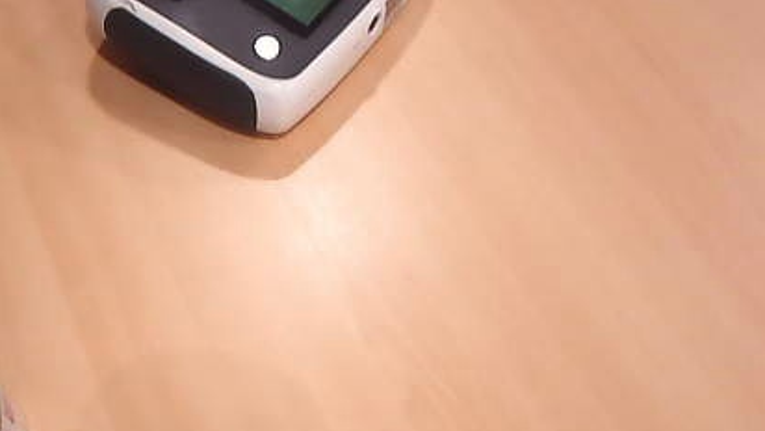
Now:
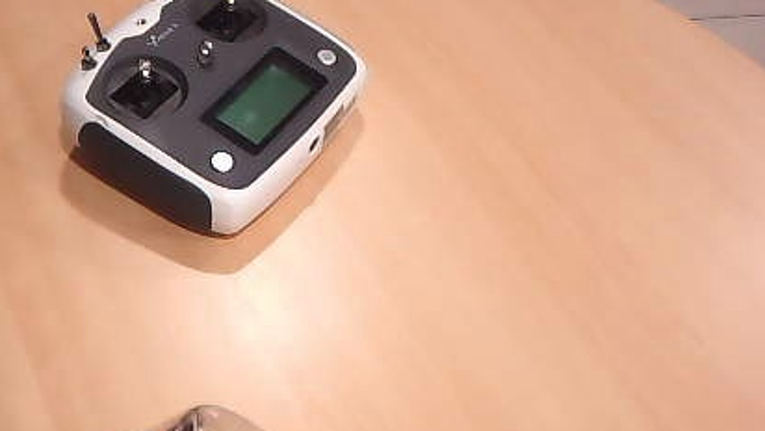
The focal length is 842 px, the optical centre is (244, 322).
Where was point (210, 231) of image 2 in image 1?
[256, 131]
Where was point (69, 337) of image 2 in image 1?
[102, 255]
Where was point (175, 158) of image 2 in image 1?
[213, 46]
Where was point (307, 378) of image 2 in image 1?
[367, 294]
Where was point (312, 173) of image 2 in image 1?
[373, 58]
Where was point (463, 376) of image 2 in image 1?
[549, 288]
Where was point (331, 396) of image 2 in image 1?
[395, 315]
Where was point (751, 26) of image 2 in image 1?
out of view
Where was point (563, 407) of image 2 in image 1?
[669, 322]
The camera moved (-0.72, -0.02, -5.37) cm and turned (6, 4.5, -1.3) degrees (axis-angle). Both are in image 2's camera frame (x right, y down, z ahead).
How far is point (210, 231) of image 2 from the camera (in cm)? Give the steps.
Same point in image 1: (256, 131)
Lens distortion: small
With the camera's turn undone = (256, 131) rotated by (-6, -4.5, 1.3) degrees = (193, 221)
Shift in x = 193 - 210 = -17 px
Pixels from centre = 193 - 244 = -51 px
Depth = (focal length * move right - pixels from centre * move ahead) / shift = (842 * (-0.72) - (-51) * (-5.37)) / (-17) = (-606.24 - 273.87) / (-17) = -880.11 / (-17) = 51.8 cm
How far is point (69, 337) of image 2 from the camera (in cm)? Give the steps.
Same point in image 1: (102, 255)
Lens distortion: small
With the camera's turn undone = (102, 255) rotated by (-6, -4.5, 1.3) degrees = (34, 339)
Shift in x = 34 - 69 = -35 px
Pixels from centre = 34 - 244 = -210 px
Depth = (focal length * move right - pixels from centre * move ahead) / shift = (842 * (-0.72) - (-210) * (-5.37)) / (-35) = (-606.24 - 1127.7) / (-35) = -1733.94 / (-35) = 49.5 cm
